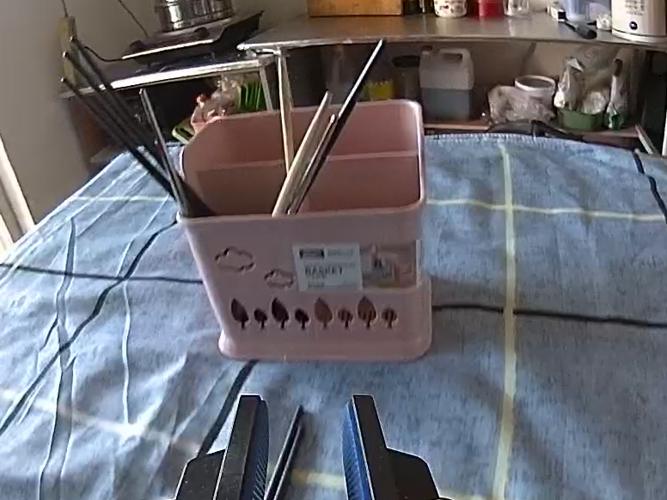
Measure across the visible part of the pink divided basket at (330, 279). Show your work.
Real size ≈ 13.8 cm
Edges: (189, 240), (421, 229)
Size in pixels = √((421 - 189)² + (240 - 229)²) = 232 px
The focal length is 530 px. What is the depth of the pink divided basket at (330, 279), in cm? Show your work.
Distance from the camera = focal length × real size / size in pixels = 530 × 13.8 / 232 = 31.5 cm
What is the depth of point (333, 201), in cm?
32.8
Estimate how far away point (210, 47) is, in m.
1.353
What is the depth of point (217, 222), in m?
0.304
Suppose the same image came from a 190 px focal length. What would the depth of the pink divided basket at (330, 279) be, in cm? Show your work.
Distance from the camera = focal length × real size / size in pixels = 190 × 13.8 / 232 = 11.3 cm
